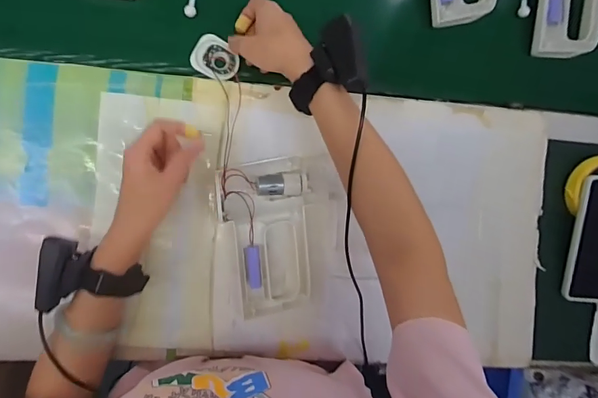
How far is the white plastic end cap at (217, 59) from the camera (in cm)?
51.1
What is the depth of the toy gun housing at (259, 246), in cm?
47.6
